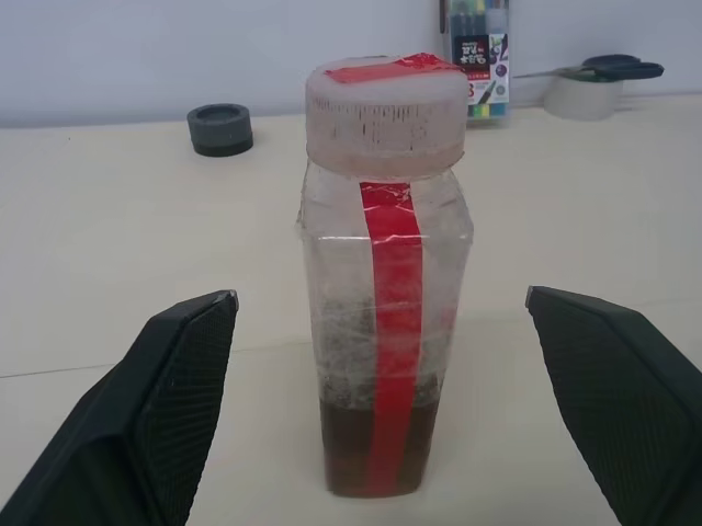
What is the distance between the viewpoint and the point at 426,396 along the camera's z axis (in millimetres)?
141

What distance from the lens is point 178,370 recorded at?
0.225 feet

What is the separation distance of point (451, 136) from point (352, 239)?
33 millimetres

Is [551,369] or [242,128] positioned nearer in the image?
[551,369]

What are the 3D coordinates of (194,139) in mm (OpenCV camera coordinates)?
(-159, -131, 443)

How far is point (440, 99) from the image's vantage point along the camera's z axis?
0.094m

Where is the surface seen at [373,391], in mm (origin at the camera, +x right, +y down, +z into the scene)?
(7, 40, 137)

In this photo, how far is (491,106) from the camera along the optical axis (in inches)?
19.41

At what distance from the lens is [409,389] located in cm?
13.7

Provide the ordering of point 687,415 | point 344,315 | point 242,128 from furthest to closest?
1. point 242,128
2. point 344,315
3. point 687,415

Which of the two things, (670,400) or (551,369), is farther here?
(551,369)

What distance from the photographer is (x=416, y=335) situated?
123mm

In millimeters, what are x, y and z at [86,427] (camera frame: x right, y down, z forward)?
(-35, 21, 56)

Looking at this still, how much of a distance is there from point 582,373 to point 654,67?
22.62 inches

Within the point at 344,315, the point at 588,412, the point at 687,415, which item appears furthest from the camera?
the point at 344,315

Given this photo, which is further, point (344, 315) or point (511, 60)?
point (511, 60)

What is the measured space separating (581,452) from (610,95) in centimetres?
56.4

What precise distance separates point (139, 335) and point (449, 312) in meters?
0.090

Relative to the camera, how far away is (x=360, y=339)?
124 millimetres

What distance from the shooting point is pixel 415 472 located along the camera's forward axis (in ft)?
0.553

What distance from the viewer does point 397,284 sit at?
11.1 cm

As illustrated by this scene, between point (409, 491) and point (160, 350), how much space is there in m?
0.146
